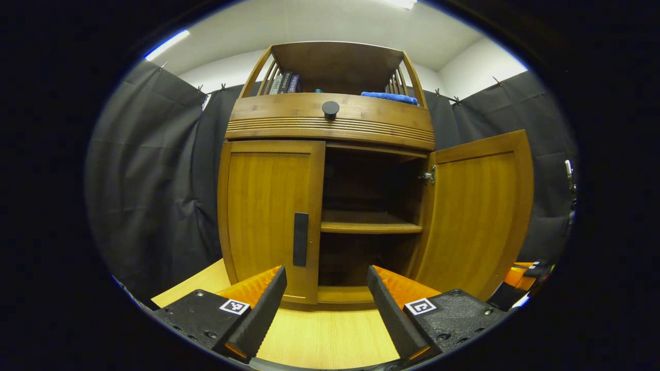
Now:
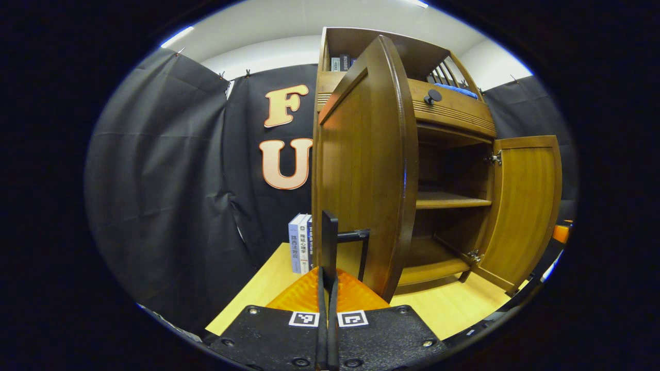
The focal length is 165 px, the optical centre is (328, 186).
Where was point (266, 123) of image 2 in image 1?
hidden
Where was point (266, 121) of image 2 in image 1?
hidden
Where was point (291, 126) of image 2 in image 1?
hidden
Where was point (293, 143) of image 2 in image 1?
hidden
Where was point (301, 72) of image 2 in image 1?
hidden
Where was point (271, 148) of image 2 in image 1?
hidden
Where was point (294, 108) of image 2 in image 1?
hidden
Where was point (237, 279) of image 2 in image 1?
hidden
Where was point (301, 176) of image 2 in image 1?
hidden
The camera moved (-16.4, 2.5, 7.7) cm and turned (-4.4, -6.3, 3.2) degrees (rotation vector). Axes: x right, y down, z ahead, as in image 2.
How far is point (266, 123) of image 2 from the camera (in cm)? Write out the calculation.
In image 1: hidden, so can't triangulate
Depth by eye ≈ 59.3 cm
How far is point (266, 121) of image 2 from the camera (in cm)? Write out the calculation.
In image 1: hidden, so can't triangulate
Depth by eye ≈ 59.2 cm
